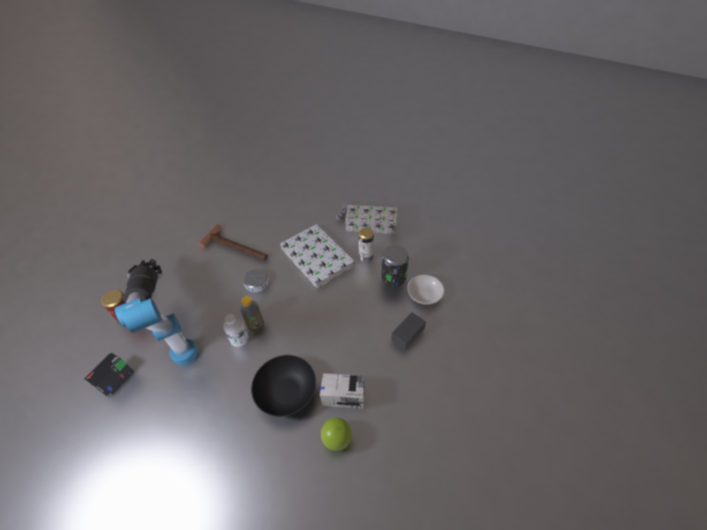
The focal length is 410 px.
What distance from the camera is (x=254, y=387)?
3.789 ft

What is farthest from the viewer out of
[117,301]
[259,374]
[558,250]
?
[558,250]

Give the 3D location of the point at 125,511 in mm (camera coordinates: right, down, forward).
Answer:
(-562, 608, 1004)

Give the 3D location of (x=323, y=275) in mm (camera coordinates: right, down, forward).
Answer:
(-104, 36, 1432)

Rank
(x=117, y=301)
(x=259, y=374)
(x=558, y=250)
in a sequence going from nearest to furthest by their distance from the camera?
(x=259, y=374), (x=117, y=301), (x=558, y=250)

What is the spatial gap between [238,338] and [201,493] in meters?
0.418

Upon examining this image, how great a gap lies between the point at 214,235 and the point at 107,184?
67.6cm

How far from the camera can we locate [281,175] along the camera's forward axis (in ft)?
6.045

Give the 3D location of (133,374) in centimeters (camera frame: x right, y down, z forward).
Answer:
(-66.9, 33.4, 123.7)

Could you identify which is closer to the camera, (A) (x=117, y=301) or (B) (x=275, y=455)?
(B) (x=275, y=455)

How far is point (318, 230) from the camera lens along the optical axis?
5.159ft

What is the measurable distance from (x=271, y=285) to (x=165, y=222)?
0.584 m

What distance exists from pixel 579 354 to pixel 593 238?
52.7 centimetres

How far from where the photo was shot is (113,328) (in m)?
1.346

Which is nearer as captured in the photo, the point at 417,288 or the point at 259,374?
the point at 259,374

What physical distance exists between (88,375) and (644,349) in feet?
5.376

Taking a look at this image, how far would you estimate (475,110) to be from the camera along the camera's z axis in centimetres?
214.8

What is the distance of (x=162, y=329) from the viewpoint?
1.047 metres

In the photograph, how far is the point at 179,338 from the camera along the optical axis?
1.190 metres

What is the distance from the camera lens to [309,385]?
1.177 metres

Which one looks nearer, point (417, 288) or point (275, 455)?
point (275, 455)

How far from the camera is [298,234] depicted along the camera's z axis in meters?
1.563

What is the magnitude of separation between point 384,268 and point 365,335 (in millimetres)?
232
